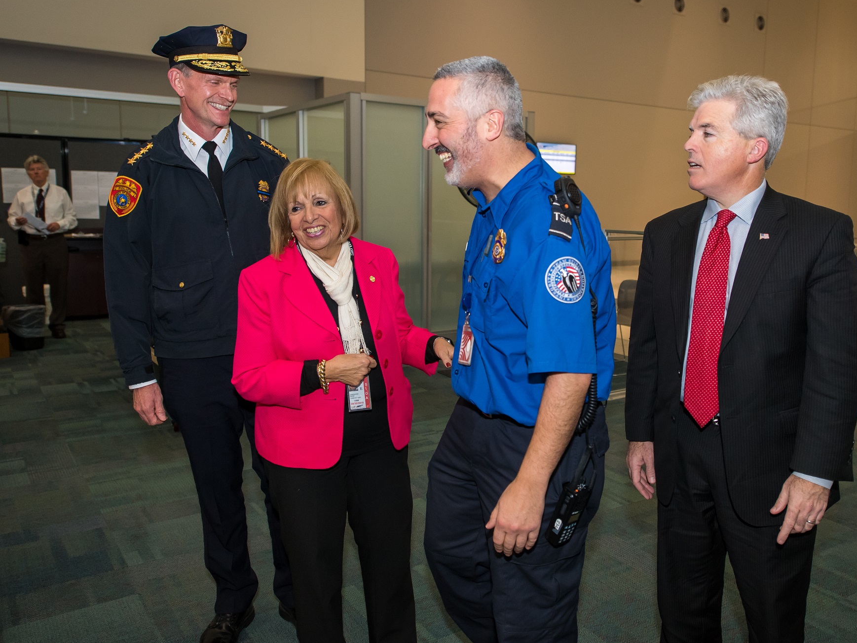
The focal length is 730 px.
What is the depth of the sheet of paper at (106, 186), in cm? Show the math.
Endpoints: (106, 171), (106, 205)
True span: about 39.7 cm
Span in pixels = 205 - 171 = 34 px
Distance from the camera = focal length * true span / span in pixels = 730 * 39.7 / 34 = 852.4 cm
